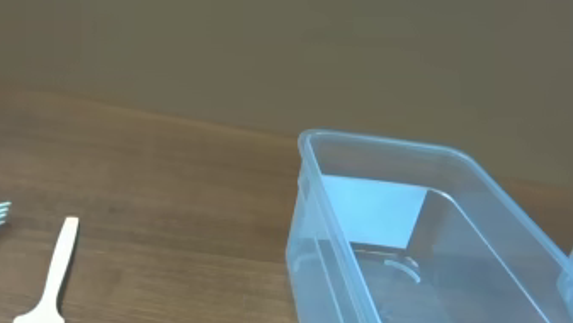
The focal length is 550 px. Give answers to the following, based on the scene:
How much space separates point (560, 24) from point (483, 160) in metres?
0.158

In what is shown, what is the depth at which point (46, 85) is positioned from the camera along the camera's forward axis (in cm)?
60.6

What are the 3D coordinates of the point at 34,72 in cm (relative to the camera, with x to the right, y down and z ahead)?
(-28.0, -9.9, 59.9)

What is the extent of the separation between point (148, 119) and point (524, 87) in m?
0.401

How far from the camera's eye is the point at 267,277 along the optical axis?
39.5cm

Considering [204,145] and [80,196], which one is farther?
[204,145]

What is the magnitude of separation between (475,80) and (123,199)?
38.4cm

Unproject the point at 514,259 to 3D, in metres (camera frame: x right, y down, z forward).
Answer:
(0.141, 0.061, 0.350)

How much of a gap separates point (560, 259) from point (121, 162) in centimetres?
36.2

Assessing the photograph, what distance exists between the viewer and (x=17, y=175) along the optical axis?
1.459ft

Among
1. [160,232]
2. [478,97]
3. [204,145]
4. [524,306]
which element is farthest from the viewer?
[478,97]

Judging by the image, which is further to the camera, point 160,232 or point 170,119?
point 170,119

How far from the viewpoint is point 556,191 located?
2.112 feet

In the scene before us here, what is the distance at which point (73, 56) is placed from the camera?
23.31 inches

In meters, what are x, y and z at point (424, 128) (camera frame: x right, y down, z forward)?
(0.151, -0.036, 0.627)

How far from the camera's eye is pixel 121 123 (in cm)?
57.6

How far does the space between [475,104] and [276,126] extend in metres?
0.216

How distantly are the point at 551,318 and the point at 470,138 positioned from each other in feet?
1.105

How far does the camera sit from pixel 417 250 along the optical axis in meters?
0.446

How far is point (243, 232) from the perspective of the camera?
0.443m

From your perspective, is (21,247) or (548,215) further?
(548,215)

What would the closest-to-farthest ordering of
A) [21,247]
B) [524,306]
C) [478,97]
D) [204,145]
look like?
[524,306], [21,247], [204,145], [478,97]

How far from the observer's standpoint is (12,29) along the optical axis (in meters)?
0.579
